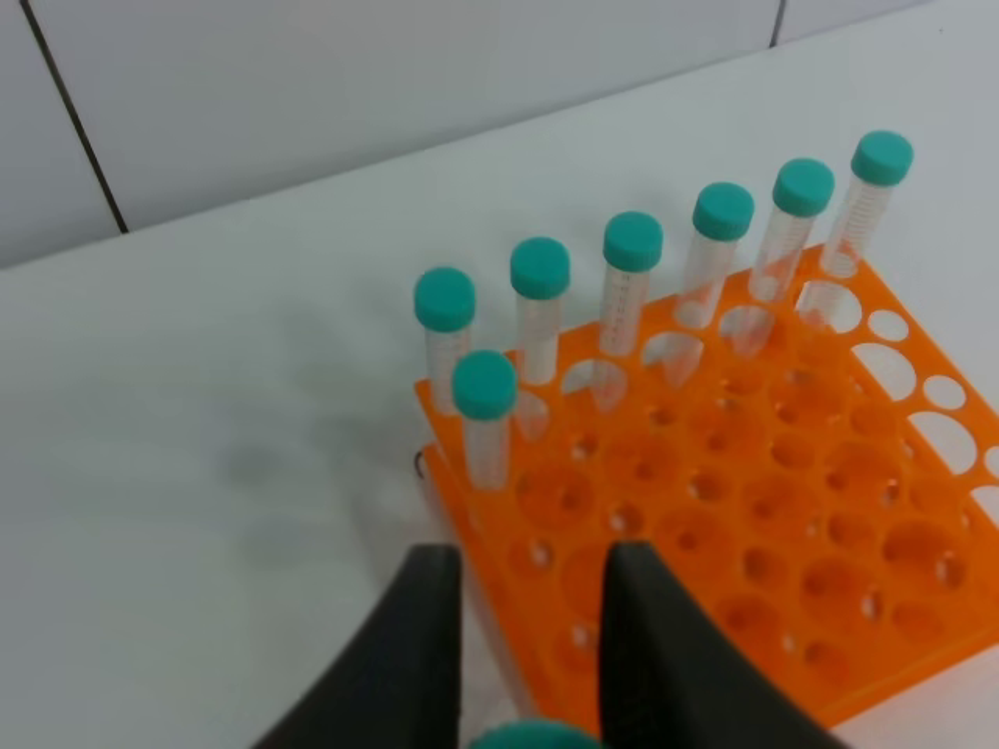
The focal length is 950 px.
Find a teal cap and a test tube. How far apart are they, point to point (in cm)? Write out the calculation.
Teal cap: pixel (882, 156), depth ≈ 36.0 cm
Test tube: pixel (445, 292), depth ≈ 31.6 cm
Offset in the image plane ≈ 17.1 cm
Depth offset = 36.0 - 31.6 = 4.4 cm
Distance = √(offset in the image plane² + depth offset²) = √(17.1² + 4.4²) = 17.7 cm
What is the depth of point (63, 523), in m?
0.40
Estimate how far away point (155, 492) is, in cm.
40.4
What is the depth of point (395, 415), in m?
0.43
